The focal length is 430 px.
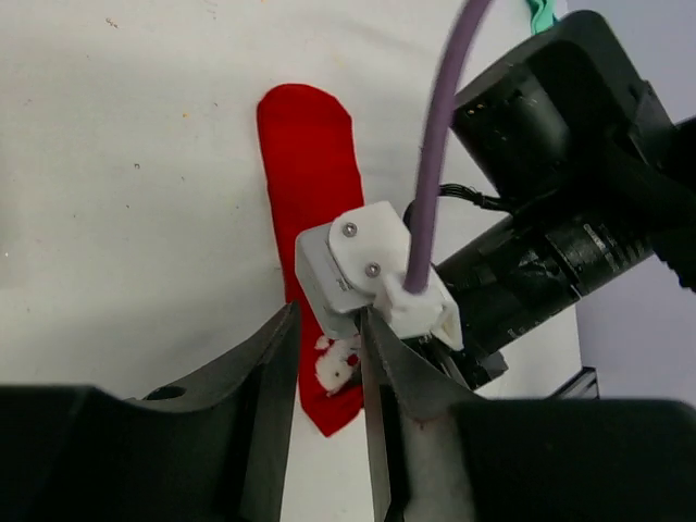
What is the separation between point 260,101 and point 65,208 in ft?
0.45

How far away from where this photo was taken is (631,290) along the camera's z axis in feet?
2.02

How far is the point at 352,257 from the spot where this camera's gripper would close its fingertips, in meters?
0.02

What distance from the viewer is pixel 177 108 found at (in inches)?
9.56

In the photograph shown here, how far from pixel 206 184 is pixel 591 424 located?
250 mm

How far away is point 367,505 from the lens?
32.5cm

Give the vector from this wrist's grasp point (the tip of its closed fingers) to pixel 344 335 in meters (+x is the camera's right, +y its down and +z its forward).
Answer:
(0.005, 0.009, 0.008)

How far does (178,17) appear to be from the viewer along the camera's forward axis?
0.25m

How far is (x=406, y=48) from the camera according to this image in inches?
15.44

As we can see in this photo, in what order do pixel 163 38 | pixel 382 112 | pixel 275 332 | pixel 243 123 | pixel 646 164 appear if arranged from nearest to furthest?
pixel 275 332, pixel 646 164, pixel 163 38, pixel 243 123, pixel 382 112

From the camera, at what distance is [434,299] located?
0.485 feet

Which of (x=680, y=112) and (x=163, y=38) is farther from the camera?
(x=680, y=112)

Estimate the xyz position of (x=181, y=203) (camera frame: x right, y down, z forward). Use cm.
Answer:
(-9.4, -3.4, 24.1)

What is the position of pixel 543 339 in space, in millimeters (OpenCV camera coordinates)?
(259, 100, 557)

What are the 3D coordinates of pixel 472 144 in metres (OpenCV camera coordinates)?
(0.057, -0.054, 0.191)

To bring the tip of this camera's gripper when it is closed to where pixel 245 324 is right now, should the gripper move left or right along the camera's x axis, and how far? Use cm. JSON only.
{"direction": "left", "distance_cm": 5.7}

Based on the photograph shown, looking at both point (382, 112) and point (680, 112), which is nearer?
point (382, 112)

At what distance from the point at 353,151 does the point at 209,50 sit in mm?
126

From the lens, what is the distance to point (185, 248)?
0.24 meters

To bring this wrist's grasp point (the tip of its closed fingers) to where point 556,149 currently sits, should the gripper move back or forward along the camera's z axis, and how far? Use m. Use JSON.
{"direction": "forward", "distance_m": 0.026}

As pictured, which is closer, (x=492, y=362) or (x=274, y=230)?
(x=492, y=362)

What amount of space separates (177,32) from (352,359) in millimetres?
234

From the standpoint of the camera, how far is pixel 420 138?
0.40 meters

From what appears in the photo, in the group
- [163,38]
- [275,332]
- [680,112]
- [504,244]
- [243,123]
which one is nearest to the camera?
[275,332]

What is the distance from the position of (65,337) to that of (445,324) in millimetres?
174

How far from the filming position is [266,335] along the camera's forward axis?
0.365 feet

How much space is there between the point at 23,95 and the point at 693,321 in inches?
29.12
